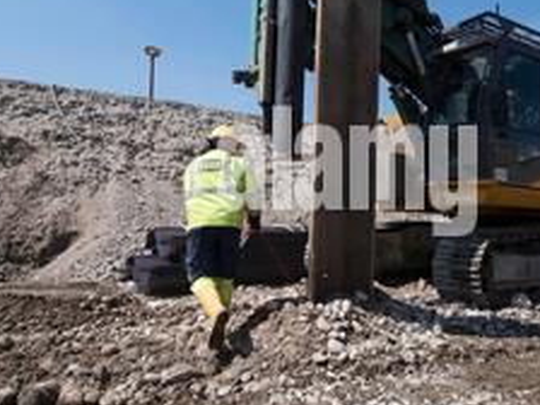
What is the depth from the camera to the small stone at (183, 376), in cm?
345.5
